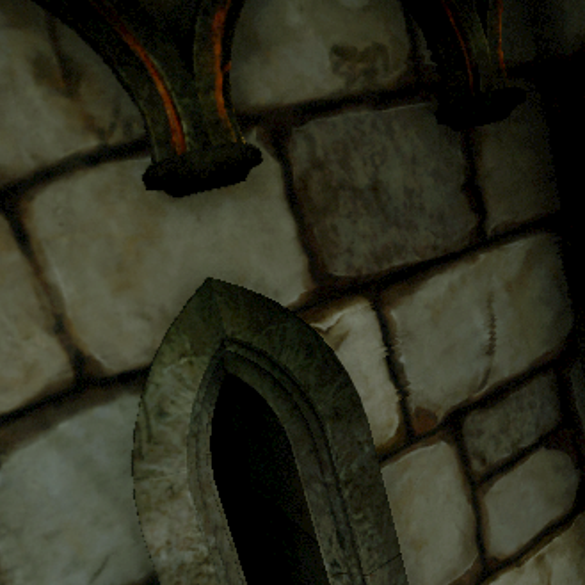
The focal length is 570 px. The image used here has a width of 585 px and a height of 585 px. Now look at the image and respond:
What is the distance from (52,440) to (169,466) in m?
0.16

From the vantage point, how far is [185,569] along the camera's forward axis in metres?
0.81

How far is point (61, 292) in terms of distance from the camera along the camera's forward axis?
738 mm

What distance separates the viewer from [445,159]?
1019mm

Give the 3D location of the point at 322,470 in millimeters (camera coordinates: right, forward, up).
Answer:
(52, 940, -298)

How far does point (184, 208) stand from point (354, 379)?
0.39 m

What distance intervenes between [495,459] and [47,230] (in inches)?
35.4

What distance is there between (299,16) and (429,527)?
902 mm

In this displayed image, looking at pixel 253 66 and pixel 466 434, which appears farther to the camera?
pixel 466 434

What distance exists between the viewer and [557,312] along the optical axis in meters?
1.17

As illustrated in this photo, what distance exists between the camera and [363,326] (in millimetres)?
955

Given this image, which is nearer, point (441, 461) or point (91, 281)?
point (91, 281)

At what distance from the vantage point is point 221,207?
0.83m

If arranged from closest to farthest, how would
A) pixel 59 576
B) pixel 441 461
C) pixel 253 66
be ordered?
pixel 59 576 → pixel 253 66 → pixel 441 461

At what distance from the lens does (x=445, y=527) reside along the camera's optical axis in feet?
3.45

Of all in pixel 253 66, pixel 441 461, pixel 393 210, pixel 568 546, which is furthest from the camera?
pixel 568 546

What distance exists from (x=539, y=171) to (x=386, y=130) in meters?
0.38

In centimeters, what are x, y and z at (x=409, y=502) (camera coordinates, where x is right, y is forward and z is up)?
(21, 101, -38)

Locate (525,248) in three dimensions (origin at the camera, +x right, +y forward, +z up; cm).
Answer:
(47, 112, 9)

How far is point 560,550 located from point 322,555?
1.92 ft

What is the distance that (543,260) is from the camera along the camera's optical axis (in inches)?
45.0

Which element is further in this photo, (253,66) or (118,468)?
(253,66)

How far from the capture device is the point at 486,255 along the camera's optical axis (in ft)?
3.51
